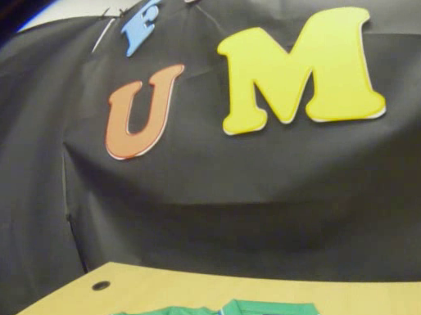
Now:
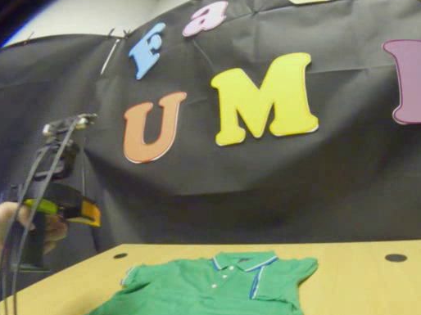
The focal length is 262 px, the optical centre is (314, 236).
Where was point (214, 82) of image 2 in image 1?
[221, 47]
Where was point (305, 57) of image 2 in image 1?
[361, 13]
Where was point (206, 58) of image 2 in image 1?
[213, 22]
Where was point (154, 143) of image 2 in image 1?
[141, 132]
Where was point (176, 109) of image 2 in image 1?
[170, 86]
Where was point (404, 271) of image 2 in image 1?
out of view
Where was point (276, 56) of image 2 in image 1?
[315, 11]
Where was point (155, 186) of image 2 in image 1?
[143, 191]
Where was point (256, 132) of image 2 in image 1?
[285, 116]
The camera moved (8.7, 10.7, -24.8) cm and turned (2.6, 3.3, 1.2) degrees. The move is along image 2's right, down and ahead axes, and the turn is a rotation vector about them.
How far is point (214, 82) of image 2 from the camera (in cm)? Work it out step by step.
In image 1: (221, 47)
Lens distortion: too large to triangulate
Estimated depth ≈ 69.7 cm
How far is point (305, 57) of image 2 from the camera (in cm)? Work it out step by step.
In image 1: (361, 13)
Lens distortion: too large to triangulate
Estimated depth ≈ 61.5 cm
